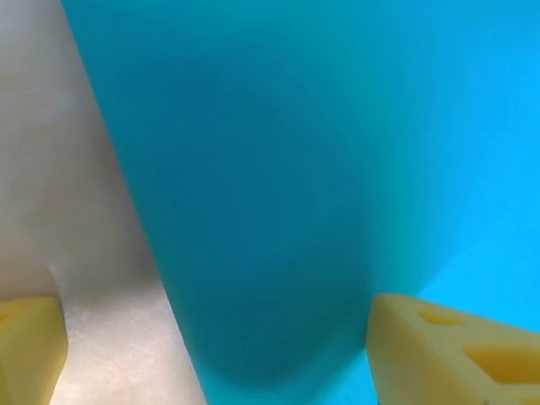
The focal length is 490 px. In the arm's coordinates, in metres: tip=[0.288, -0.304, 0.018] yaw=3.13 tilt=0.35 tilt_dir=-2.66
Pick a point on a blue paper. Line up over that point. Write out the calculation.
Blue paper: at (310, 15)
Where the gripper would land: (213, 315)
Gap right in the picture ≈ 0.013 m
Gap up in the picture ≈ 0.056 m
Picture right, in the arm's axes = (cos(yaw), sin(yaw)) = (cos(3.13), sin(3.13)) = (-1.000, 0.012)
Picture up, in the arm's axes = (-sin(yaw), cos(yaw)) = (-0.012, -1.000)
Move = gap right × picture right + gap up × picture up = 0.013 × (-1.000, 0.012) + 0.056 × (-0.012, -1.000) = (-0.014, -0.056) m
New position = tip + move = (0.288, -0.304) + (-0.014, -0.056) = (0.274, -0.360) m
Distance to move = √((-0.014)² + (-0.056)²) = 0.058 m
Lined up already (within 0.02 m)? 0.058 ≥ 0.02, so no
